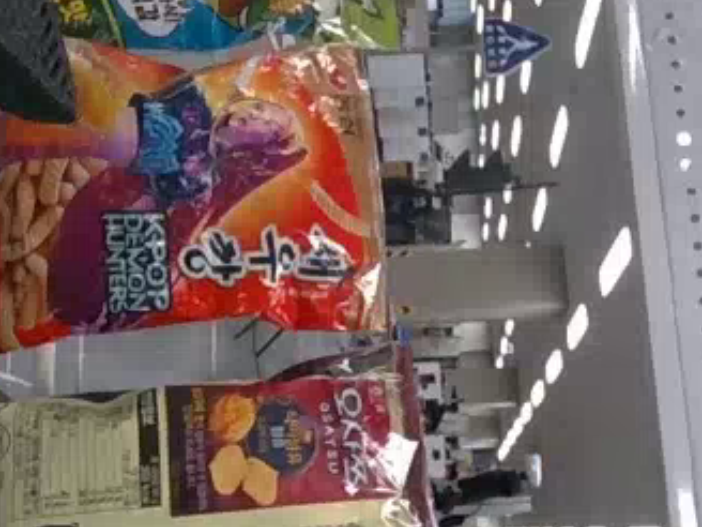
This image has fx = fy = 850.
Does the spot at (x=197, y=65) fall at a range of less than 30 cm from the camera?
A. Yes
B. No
B
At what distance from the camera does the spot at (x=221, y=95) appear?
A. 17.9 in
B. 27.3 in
A
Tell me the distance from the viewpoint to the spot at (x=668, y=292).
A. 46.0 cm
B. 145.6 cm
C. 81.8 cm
A
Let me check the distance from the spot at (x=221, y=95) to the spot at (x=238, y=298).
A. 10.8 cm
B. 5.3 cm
A
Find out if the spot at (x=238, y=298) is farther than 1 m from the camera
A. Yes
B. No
B
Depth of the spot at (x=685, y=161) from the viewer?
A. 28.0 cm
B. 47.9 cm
B
